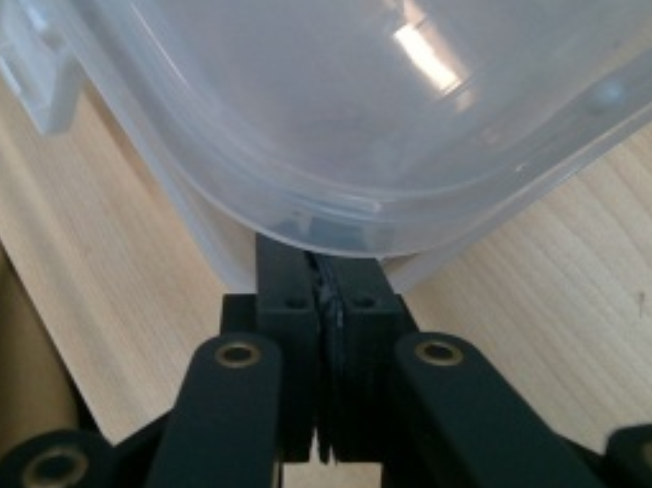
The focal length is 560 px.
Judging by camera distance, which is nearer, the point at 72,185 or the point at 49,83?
the point at 49,83

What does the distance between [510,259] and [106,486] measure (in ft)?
0.707

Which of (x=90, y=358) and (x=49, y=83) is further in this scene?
(x=90, y=358)

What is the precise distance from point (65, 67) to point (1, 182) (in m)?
0.112

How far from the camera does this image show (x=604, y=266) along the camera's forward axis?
9.55 inches

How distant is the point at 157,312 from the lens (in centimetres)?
24.3

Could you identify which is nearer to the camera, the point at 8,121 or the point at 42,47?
the point at 42,47

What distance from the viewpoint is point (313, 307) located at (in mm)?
82

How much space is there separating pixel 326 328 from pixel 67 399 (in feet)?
0.820

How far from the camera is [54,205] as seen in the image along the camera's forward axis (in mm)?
255

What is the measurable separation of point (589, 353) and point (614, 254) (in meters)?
0.043

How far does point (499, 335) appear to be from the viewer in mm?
238

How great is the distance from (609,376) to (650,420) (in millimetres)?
21

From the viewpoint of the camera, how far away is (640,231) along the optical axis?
24.5 centimetres

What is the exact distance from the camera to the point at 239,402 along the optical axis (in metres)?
0.063

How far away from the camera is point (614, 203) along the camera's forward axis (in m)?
0.248

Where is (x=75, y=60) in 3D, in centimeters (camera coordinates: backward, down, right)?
(-17.7, -6.2, -8.5)

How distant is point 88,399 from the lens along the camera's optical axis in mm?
238

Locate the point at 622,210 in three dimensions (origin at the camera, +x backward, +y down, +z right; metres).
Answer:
(-0.247, -0.014, 0.122)

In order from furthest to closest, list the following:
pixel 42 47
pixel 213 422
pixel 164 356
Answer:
pixel 164 356, pixel 42 47, pixel 213 422

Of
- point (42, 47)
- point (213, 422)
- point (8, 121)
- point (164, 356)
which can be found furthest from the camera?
point (8, 121)

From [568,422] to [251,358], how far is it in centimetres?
19.8

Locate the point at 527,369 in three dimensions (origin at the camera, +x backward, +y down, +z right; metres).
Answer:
(-0.235, 0.050, 0.080)
